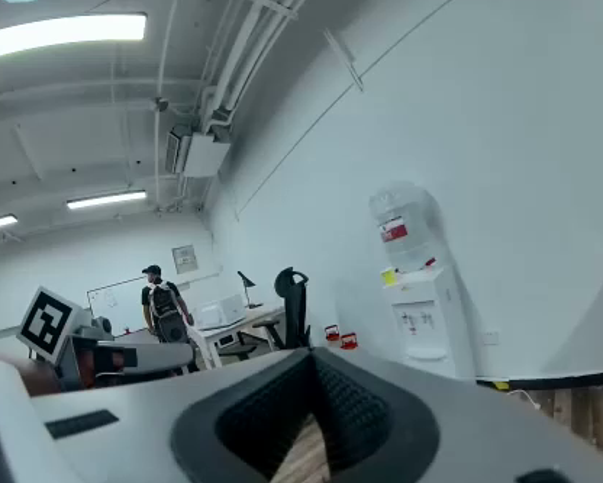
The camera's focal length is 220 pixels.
can see the dispenser: yes
pixel 252,258 distance from pixel 196,186 (meters): 2.00
distance from pixel 390,137 to pixel 368,271 (meters): 0.92
